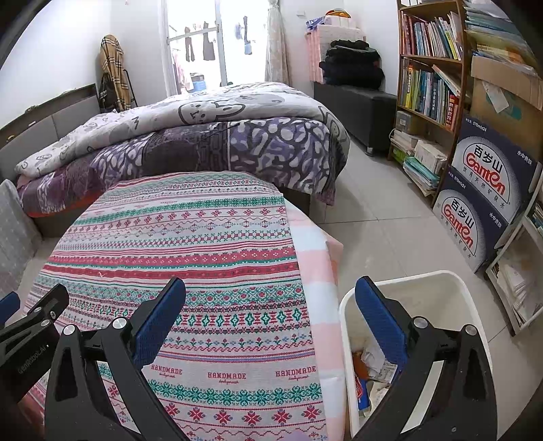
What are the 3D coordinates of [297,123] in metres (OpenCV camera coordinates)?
(0.069, -0.265, 0.518)

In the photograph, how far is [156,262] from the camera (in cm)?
29.1

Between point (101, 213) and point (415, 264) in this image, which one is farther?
point (415, 264)

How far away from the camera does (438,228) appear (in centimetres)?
66.9

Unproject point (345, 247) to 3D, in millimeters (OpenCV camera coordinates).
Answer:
(240, 83, 645)

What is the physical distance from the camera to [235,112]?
0.54m

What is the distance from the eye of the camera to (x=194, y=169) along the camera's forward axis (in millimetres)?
526

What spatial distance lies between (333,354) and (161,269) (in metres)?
0.26

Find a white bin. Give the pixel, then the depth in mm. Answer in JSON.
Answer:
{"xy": [406, 289], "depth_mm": 245}

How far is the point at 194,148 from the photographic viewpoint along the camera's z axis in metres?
0.51

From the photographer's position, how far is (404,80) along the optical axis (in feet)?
2.50

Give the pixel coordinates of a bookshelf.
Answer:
[430, 68]

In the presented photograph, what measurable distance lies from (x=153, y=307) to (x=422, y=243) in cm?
82.0

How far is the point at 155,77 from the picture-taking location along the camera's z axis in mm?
1870

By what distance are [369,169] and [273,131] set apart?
2.465ft

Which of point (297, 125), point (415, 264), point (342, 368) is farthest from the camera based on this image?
point (415, 264)

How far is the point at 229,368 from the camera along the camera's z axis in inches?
7.03

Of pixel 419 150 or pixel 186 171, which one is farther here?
pixel 419 150

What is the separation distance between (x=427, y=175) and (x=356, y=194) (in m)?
0.35
